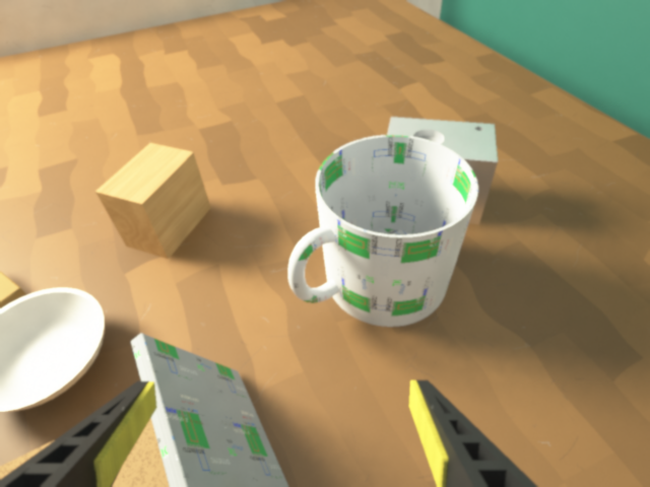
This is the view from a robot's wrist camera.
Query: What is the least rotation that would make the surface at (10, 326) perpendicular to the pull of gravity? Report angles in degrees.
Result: 54
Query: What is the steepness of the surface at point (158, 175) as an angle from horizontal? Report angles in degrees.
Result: 0
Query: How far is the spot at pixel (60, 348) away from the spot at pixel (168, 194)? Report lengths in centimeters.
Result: 13
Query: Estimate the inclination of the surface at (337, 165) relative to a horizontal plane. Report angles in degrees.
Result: 88
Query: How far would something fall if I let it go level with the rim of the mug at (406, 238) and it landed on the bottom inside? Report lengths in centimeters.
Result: 9
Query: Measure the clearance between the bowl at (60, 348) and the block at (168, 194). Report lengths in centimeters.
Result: 6
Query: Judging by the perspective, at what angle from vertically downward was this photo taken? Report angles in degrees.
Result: 43
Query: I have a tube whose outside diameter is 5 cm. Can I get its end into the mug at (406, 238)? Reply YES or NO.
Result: YES
